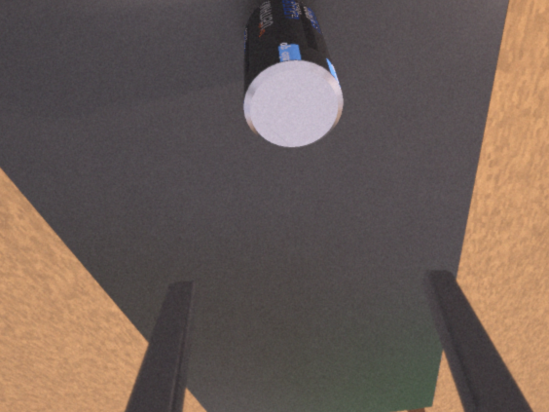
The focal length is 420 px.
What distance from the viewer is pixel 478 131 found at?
44.1 cm

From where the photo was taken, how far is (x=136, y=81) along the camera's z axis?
0.385 metres

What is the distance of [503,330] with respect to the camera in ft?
8.017

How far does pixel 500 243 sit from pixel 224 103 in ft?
6.007

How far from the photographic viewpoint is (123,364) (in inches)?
97.14

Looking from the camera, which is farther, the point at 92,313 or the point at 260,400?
the point at 92,313

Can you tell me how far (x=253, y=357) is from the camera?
2.540ft

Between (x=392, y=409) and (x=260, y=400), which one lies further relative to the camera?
(x=392, y=409)

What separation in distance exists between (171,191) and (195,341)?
0.345 meters

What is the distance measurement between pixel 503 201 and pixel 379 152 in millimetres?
1470

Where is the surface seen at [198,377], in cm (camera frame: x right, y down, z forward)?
(-14.7, 33.0, 81.7)

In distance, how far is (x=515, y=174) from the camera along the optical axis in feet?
5.175

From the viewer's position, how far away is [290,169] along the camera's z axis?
1.531ft

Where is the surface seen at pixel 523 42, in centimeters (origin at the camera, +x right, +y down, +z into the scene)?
(73.6, -48.4, 120.9)

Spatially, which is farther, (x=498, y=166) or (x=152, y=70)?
(x=498, y=166)

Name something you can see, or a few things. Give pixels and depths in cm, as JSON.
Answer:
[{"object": "can", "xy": [288, 76], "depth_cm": 25.7}]

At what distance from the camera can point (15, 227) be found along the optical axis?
1.642 m

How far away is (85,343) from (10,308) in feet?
1.413
